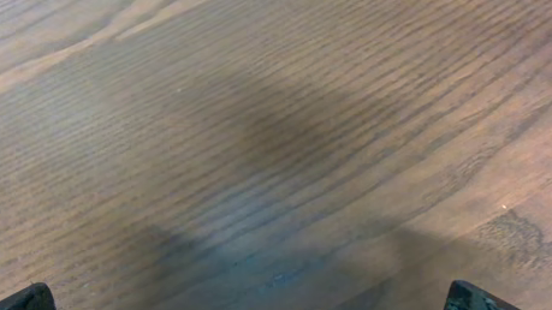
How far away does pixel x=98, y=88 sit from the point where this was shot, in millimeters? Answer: 202 millimeters
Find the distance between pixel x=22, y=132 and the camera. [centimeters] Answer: 19.1 centimeters
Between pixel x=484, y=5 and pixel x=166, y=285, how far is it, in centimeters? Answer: 20.1 centimeters
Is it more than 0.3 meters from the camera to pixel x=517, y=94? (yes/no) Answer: no
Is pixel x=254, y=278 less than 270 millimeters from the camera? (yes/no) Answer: yes
